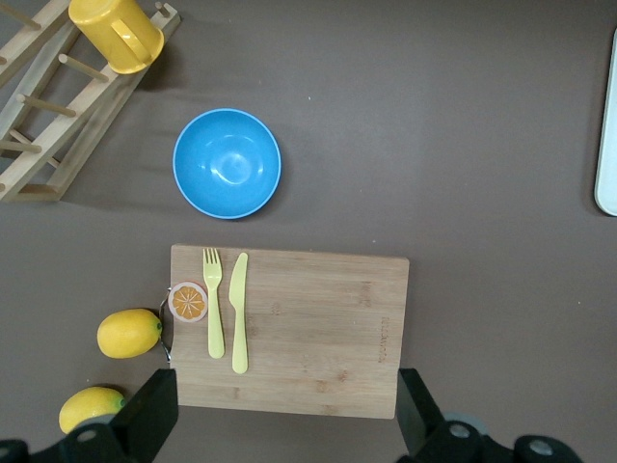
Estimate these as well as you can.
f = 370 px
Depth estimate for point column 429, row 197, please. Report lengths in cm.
51.9
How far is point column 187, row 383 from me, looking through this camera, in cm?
54.4
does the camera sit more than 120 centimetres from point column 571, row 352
no
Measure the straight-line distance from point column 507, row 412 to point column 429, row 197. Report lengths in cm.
34.4
